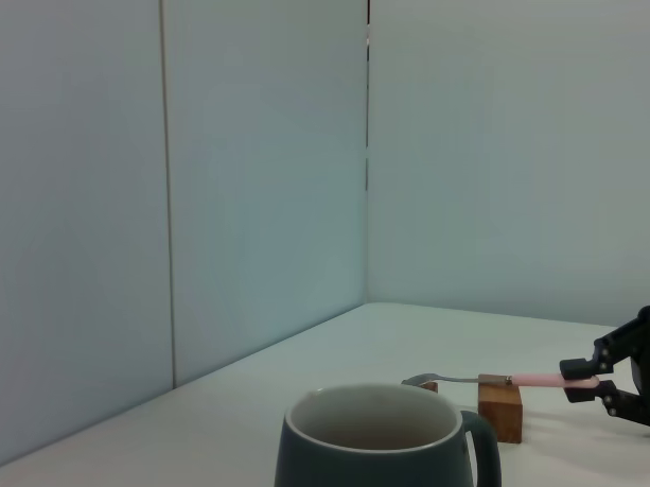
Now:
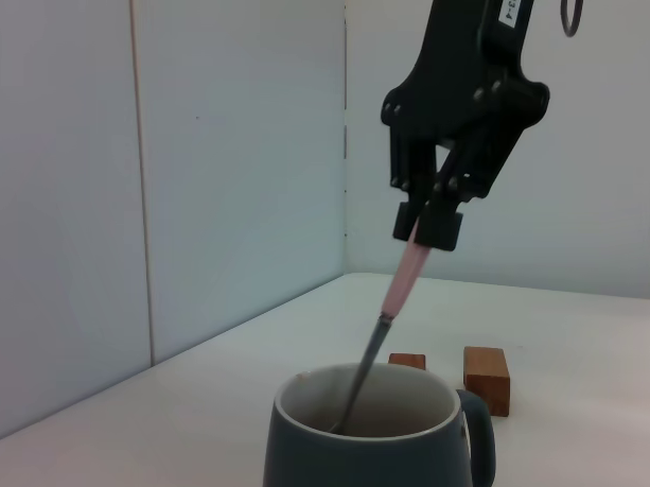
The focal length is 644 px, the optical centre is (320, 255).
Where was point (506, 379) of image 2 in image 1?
[518, 406]
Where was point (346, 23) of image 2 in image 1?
[368, 62]
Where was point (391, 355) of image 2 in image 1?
[403, 381]
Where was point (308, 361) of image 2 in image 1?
[325, 386]
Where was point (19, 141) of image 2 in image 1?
[56, 171]
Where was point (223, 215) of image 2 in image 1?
[245, 244]
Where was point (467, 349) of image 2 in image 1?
[481, 376]
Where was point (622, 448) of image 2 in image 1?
[632, 475]
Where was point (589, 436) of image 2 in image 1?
[599, 463]
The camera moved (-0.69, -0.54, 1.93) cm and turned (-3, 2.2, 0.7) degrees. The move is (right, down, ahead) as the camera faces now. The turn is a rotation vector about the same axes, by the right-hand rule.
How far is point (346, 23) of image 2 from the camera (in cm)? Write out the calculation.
Match in image 1: (368, 62)
Lens distortion: small
With the camera's turn undone = (368, 62) rotated by (3, -2.2, -0.7) degrees = (341, 25)
Disparity in x = 341 - 346 = -5 px, too small to triangulate
Depth ≈ 91.1 cm
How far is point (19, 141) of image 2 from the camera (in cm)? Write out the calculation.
Match in image 1: (56, 171)
Lens distortion: small
With the camera's turn undone = (56, 171) rotated by (3, -2.2, -0.7) degrees = (23, 138)
Disparity in x = 23 - 19 = 4 px, too small to triangulate
Depth ≈ 44.6 cm
